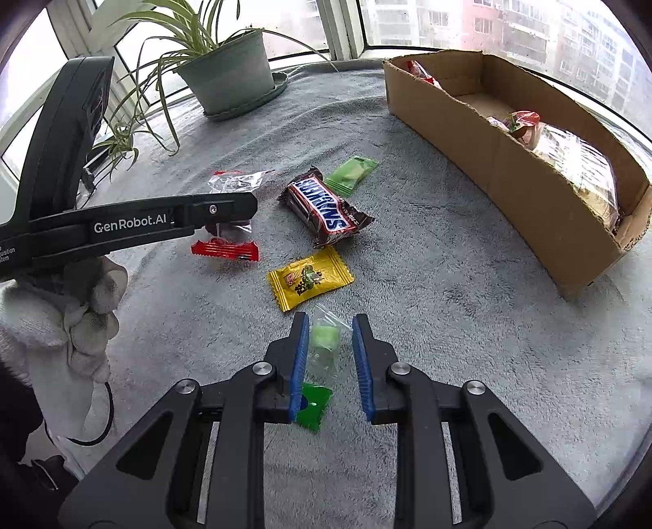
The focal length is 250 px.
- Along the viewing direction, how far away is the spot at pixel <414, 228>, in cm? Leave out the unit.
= 15.6
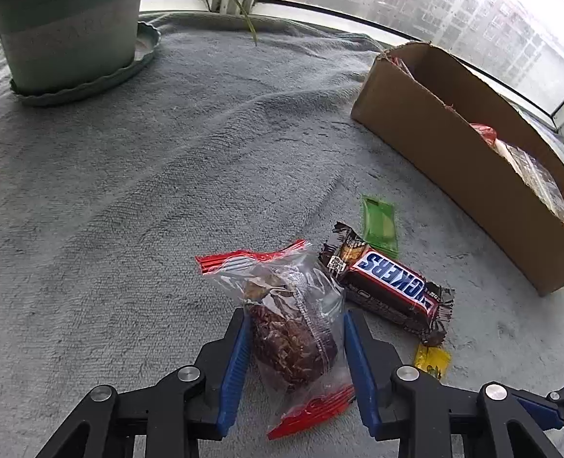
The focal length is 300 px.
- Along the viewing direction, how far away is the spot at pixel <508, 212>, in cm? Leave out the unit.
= 18.0
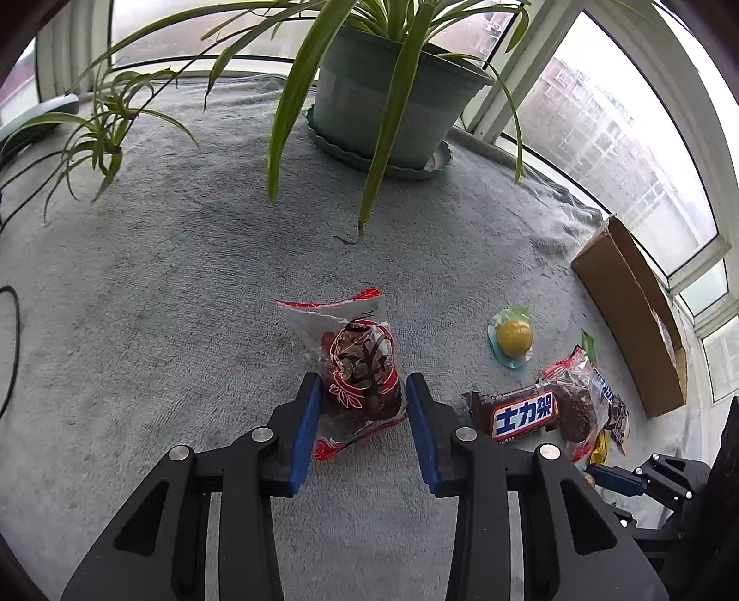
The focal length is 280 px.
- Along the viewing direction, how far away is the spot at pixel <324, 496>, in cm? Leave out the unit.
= 10.5
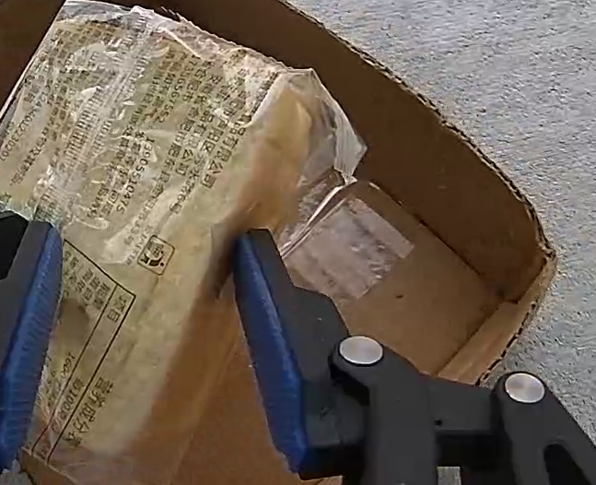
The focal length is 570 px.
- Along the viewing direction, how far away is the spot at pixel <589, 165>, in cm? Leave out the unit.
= 23.3
